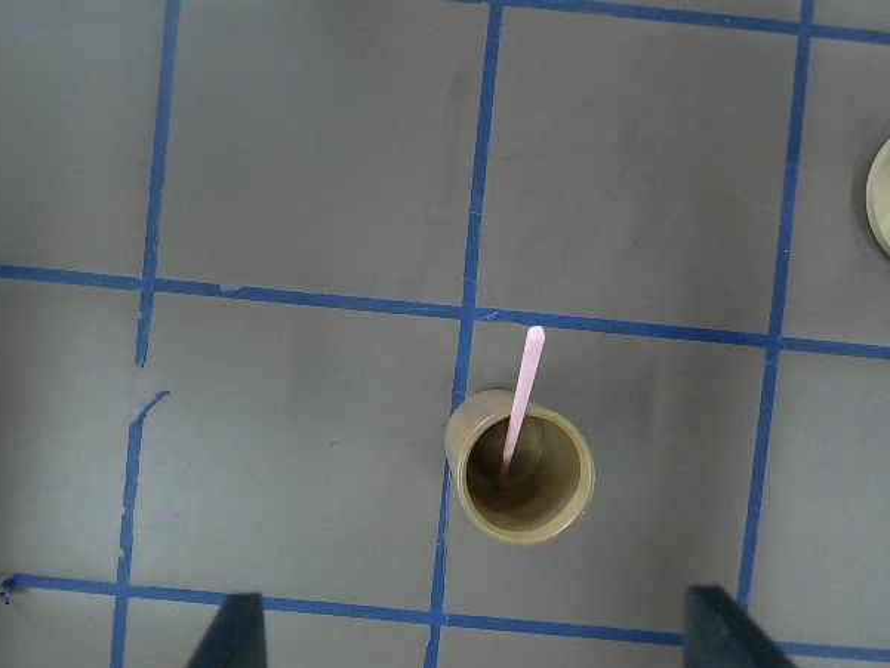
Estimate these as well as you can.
How far are the fingers' ends from the cup at (529, 507)? Roughly is fine. Tell me briefly.
The distance separating the cup at (529, 507) from the fingertips is 31 cm.
